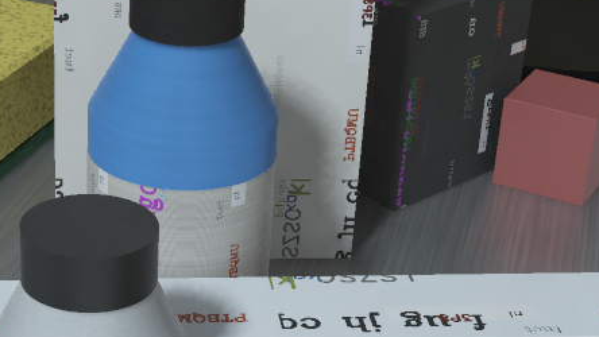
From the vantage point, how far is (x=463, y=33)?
0.541 metres

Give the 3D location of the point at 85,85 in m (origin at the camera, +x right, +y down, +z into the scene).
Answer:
(-0.066, -0.026, 0.477)

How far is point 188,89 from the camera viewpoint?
15.40 inches

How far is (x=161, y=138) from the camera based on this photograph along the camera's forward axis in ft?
1.282

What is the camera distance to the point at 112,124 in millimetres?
396

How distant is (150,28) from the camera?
0.391 metres

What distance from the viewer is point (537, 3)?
2.473 feet

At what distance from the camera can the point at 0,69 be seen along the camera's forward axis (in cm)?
54.2

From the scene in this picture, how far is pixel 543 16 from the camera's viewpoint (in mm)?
737

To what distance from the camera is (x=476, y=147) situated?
57.3 cm
